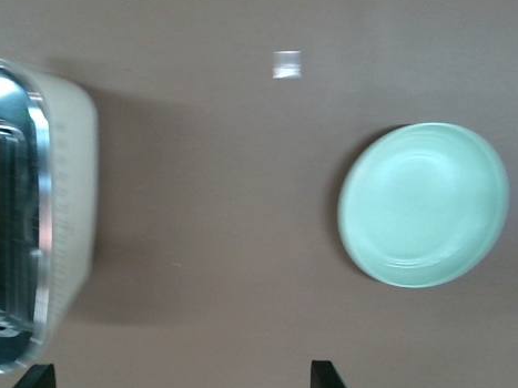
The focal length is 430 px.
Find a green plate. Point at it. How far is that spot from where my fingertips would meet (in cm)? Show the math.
Where the fingertips would meet: pixel (186, 372), depth ≈ 16.4 cm
Green plate: pixel (423, 205), depth ≈ 52.0 cm
Ahead = object depth − fingertip depth = 52.0 − 16.4 = 35.6 cm
Right of the fingertips ≈ 26.5 cm
Down from the fingertips ≈ -6.7 cm
Distance = √(ahead² + right² + down²) = √(35.6² + 26.5² + (-6.7)²) = 44.9 cm
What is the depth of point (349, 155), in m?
0.507
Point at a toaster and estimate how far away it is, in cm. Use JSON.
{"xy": [1, 133], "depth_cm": 30.4}
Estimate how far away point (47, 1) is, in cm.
45.2
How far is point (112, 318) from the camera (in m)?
0.534
